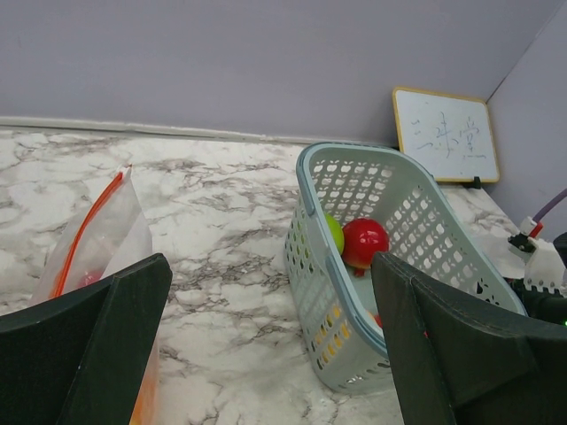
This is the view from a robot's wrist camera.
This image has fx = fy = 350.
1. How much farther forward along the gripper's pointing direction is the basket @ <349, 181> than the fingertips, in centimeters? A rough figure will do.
28 cm forward.
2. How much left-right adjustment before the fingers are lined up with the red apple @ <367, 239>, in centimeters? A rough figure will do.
12 cm to the right, approximately.
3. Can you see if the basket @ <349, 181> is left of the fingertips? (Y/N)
N
